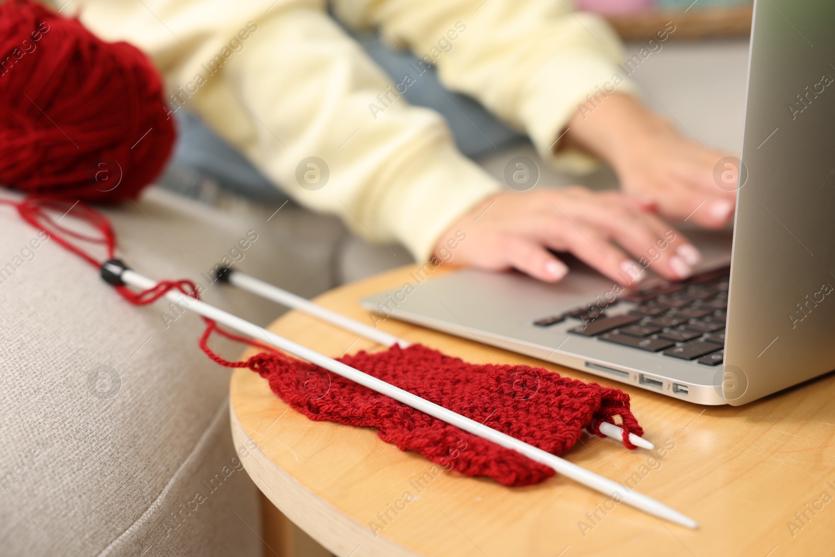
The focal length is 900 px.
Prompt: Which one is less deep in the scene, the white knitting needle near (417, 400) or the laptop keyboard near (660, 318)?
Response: The white knitting needle

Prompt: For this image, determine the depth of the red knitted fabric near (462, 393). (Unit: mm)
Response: 450 mm

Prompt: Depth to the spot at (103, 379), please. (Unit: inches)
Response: 20.6 in

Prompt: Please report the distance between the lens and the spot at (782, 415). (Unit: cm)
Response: 44.8 cm

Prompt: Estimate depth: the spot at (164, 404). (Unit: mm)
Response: 546 mm

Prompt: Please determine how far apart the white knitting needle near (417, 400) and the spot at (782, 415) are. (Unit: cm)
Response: 18.2 cm

